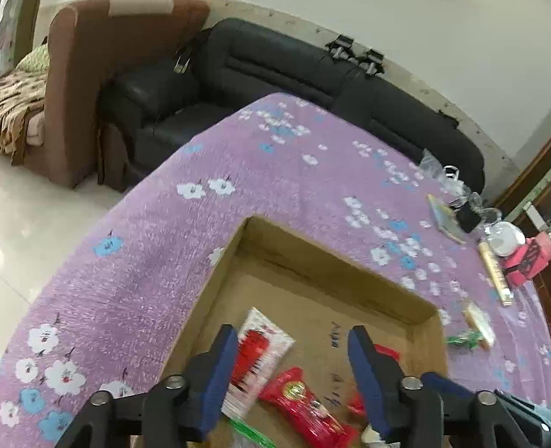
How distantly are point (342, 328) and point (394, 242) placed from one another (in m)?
0.168

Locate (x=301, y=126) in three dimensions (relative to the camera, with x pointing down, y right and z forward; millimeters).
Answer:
(-178, 45, 459)

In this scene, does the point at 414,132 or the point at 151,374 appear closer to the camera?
the point at 151,374

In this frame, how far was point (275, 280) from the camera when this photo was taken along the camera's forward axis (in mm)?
208

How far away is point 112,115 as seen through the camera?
3.061 feet

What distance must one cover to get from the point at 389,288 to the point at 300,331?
0.087 meters

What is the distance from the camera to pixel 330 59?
116.7cm

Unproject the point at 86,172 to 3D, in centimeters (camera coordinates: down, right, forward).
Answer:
(-29.1, -94.8, 107.6)

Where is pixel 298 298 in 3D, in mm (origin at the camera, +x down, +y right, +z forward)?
(58, 18, 204)

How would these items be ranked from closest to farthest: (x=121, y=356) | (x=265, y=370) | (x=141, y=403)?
(x=141, y=403), (x=121, y=356), (x=265, y=370)

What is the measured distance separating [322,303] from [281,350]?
61 mm

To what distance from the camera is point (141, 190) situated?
221mm

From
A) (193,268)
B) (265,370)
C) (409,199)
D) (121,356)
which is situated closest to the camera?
(121,356)

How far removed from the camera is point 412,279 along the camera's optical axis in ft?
0.928

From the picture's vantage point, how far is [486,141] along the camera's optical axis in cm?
129.7

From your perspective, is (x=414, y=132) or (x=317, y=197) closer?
(x=317, y=197)

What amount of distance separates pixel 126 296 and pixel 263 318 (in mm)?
95

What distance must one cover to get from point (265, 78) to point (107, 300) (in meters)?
1.337

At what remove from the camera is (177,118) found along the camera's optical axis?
1052 mm

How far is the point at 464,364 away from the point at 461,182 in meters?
1.336

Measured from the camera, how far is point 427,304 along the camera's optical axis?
209mm

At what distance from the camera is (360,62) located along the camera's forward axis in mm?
1204

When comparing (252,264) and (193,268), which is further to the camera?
(252,264)
